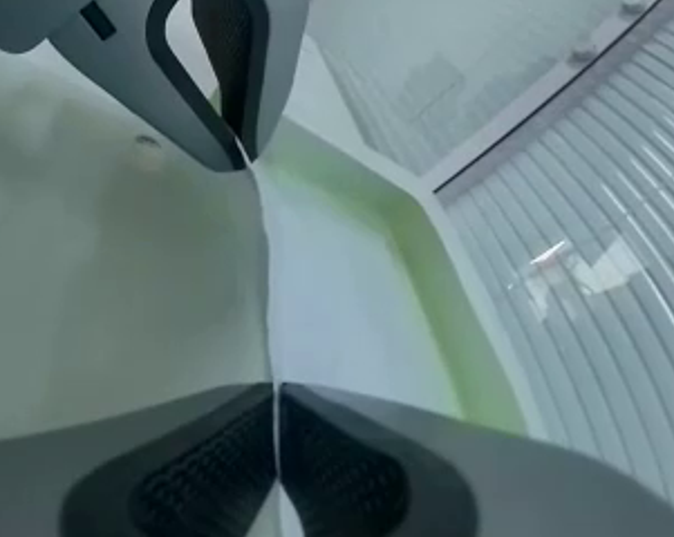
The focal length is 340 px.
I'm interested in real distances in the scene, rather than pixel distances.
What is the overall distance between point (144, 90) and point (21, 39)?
0.154 ft

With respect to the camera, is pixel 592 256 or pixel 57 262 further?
pixel 592 256

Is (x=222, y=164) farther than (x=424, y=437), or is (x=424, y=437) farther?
(x=222, y=164)

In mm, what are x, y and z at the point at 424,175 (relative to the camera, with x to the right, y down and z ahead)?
(117, -120, 433)

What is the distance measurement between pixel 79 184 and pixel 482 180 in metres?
0.415

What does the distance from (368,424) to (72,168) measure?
16.7 cm

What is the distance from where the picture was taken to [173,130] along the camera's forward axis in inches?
4.66

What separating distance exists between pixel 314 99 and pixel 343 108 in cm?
9.7

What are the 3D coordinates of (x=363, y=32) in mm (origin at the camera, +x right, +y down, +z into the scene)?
(77, -520, 646)

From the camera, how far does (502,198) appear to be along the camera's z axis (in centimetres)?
37.7

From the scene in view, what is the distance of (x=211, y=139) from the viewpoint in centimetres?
13.1

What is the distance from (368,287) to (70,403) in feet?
0.683

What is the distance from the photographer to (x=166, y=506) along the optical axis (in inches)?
2.28

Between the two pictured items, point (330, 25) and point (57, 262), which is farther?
point (330, 25)

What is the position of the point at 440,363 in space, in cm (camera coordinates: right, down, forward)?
(8.8, 8.1, 28.7)

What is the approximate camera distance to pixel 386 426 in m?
0.077

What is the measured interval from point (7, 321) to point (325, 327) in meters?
0.169

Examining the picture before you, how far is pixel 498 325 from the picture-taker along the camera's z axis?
286 mm

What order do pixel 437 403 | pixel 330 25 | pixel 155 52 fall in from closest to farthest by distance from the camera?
1. pixel 155 52
2. pixel 437 403
3. pixel 330 25

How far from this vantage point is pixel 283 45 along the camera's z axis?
4.71 inches

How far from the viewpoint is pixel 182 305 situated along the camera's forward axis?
0.145 metres

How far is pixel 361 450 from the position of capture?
71mm

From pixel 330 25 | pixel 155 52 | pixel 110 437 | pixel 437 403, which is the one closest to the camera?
pixel 110 437
